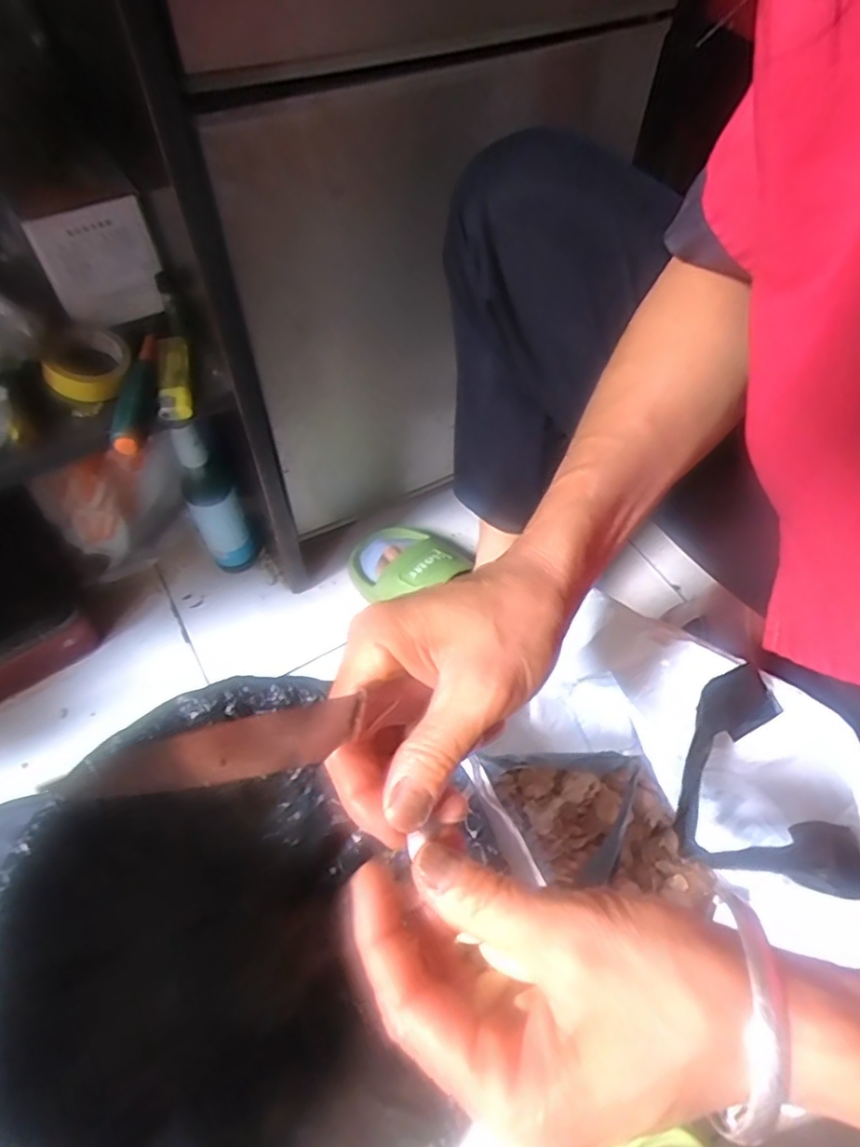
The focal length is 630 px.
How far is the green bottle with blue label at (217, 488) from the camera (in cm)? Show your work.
Edge pixels: (181, 423), (241, 571)
Real size ~ 16.4 cm
Apparent size = sqrt((241 - 181)**2 + (571 - 423)**2) = 160 px
Distance = focal length * real size / apparent size = 630 * 16.4 / 160 = 64.6 cm
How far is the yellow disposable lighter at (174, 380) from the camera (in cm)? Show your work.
Edge pixels: (172, 336), (177, 424)
Real size ~ 6.6 cm
Apparent size = sqrt((177 - 172)**2 + (424 - 336)**2) = 88 px
Distance = focal length * real size / apparent size = 630 * 6.6 / 88 = 47.2 cm
